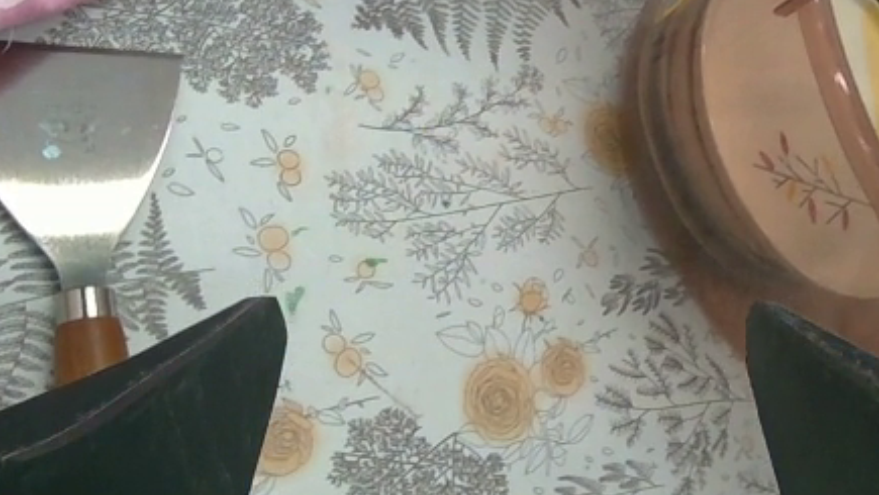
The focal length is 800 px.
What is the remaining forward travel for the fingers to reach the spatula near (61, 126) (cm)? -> 13.3 cm.
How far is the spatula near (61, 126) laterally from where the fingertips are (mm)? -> Left by 170 mm.
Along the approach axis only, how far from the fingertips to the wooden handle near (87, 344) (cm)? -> 5.5 cm.
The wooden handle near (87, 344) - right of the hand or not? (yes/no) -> No.
